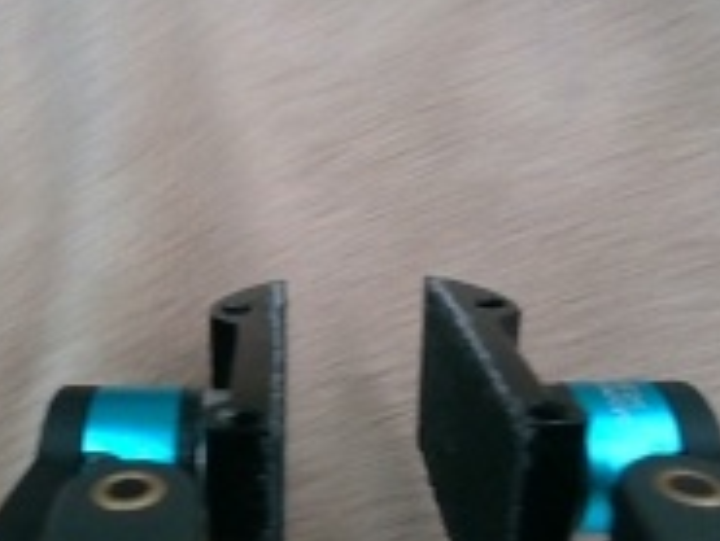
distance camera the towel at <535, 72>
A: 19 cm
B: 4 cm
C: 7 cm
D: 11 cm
A: 19 cm
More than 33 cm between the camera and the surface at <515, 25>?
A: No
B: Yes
A: No
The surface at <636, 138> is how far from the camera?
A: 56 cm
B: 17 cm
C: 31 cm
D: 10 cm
B: 17 cm
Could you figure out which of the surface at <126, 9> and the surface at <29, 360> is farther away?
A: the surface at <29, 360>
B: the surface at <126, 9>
B: the surface at <126, 9>
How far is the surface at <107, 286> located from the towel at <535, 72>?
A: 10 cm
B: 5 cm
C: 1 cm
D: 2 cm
A: 10 cm
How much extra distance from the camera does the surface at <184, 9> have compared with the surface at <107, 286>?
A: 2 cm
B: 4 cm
B: 4 cm
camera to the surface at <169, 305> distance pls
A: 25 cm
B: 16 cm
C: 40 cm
B: 16 cm
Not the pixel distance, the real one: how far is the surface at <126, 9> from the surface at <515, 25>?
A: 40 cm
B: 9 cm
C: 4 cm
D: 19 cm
B: 9 cm
